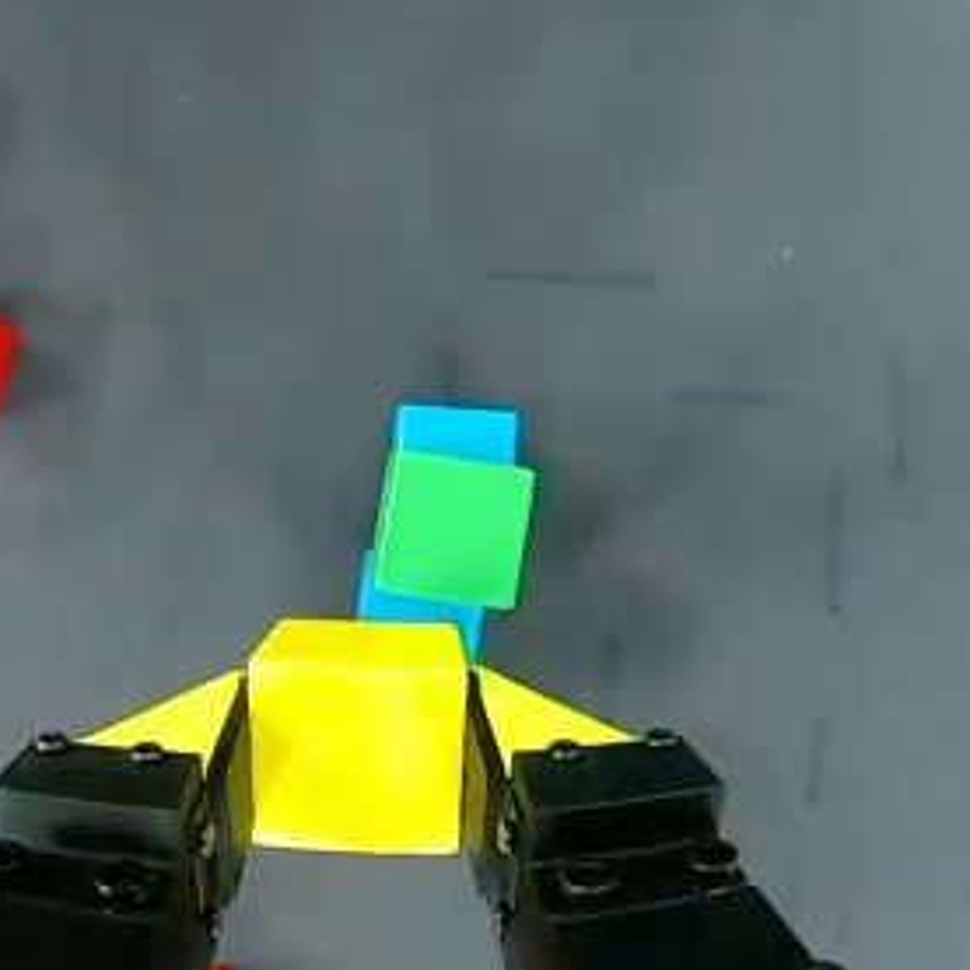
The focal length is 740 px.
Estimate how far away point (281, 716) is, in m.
0.098
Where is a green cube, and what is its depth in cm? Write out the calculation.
Location: (449, 516)
Edge pixels: (381, 519), (523, 541)
Size in pixels = sqrt((523 - 381)^2 + (541 - 519)^2) = 144 px
Real size: about 3.0 cm
Depth = focal length * real size / size in pixels = 740 * 3.0 / 144 = 15.4 cm
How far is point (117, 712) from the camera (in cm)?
19.8
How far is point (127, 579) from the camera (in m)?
0.203
